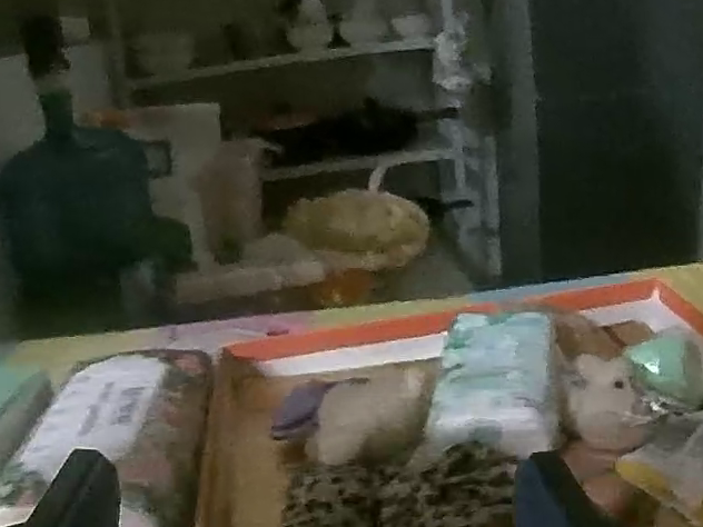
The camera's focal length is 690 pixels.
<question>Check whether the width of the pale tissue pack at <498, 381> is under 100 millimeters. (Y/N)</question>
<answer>Y</answer>
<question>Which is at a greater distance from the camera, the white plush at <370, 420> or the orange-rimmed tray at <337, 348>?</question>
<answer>The orange-rimmed tray sits farther back.</answer>
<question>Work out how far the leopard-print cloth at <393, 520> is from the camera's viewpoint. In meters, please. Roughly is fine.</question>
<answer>0.26 meters or so.</answer>
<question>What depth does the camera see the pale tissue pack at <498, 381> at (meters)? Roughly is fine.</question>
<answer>Its depth is about 0.28 meters.</answer>
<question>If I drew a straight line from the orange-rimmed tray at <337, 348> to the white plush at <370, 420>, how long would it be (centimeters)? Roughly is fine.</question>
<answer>Somewhere around 13 centimeters.</answer>
